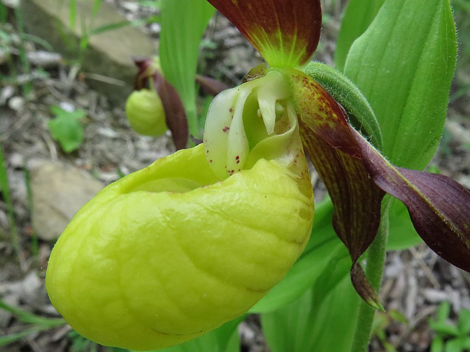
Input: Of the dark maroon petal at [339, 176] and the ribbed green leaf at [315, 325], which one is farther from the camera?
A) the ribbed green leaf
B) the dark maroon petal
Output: A
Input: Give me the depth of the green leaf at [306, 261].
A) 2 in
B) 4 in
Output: B
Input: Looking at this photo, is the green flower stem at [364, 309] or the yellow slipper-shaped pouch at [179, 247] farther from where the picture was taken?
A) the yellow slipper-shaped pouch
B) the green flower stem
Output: B
